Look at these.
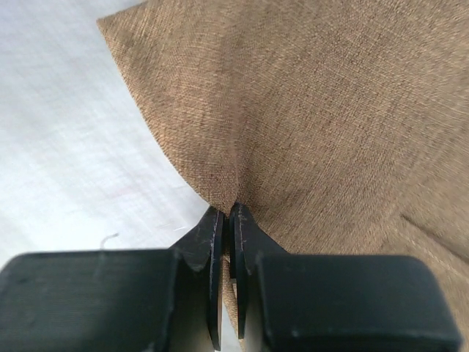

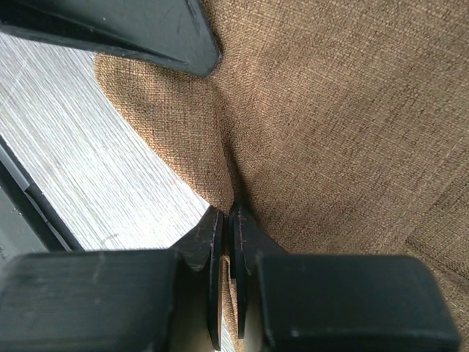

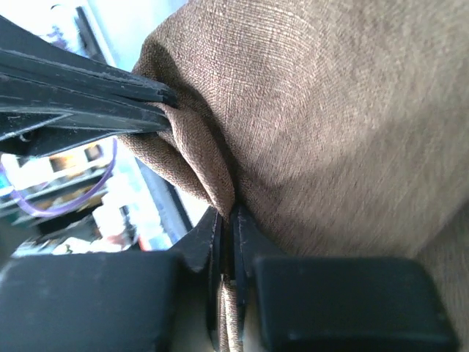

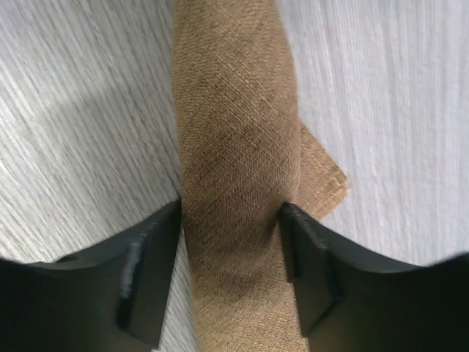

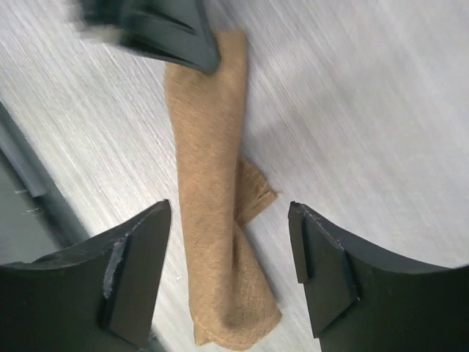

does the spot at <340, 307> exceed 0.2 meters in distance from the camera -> no
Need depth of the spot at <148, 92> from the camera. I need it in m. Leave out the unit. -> 0.251
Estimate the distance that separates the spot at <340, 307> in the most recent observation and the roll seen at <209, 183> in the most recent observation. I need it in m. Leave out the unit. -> 0.159
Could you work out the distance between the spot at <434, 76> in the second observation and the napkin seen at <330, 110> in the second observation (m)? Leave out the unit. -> 0.036
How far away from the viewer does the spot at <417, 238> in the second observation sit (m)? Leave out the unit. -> 0.115
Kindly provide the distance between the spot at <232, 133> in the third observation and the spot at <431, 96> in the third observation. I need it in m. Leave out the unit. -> 0.075
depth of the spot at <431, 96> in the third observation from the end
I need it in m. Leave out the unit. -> 0.064
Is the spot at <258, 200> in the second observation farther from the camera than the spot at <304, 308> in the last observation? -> no
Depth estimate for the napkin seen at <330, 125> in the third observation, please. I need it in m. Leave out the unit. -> 0.091
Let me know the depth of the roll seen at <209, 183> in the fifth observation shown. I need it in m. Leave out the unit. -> 0.230
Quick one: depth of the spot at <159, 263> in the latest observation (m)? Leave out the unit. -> 0.128
